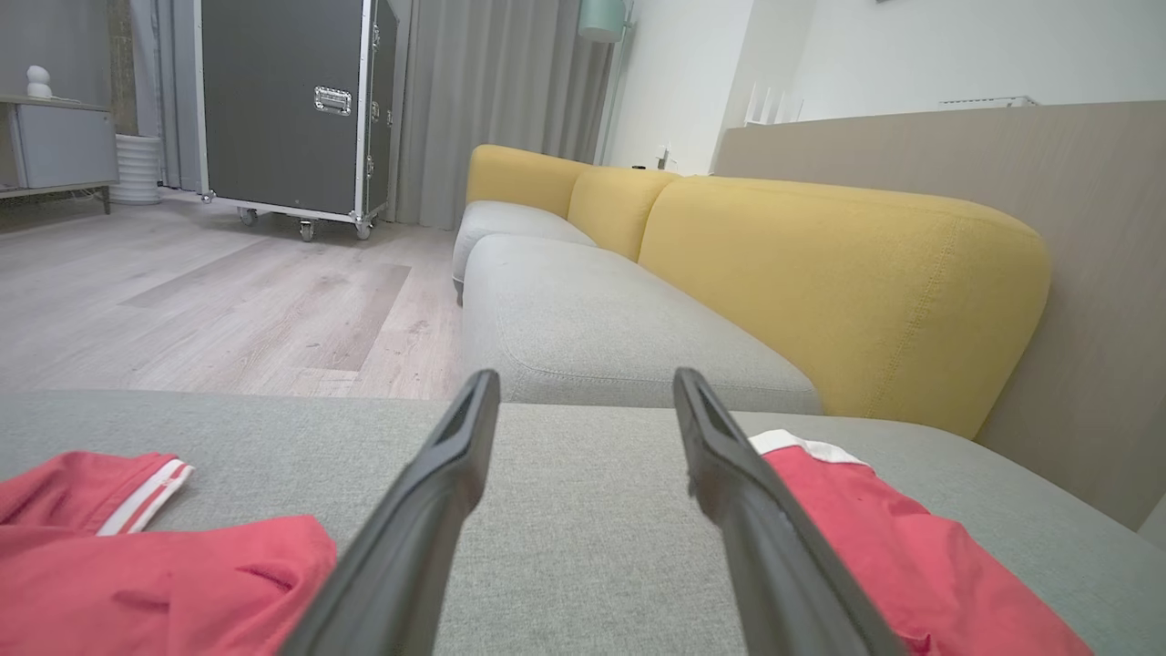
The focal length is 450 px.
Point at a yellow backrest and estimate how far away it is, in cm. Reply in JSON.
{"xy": [884, 283], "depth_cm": 71.7}
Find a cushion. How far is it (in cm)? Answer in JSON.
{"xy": [585, 329], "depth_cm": 69.6}
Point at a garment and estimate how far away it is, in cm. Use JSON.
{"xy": [111, 589], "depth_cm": 14.3}
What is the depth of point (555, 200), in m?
2.70
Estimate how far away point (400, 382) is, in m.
1.15
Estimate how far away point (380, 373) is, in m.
1.17
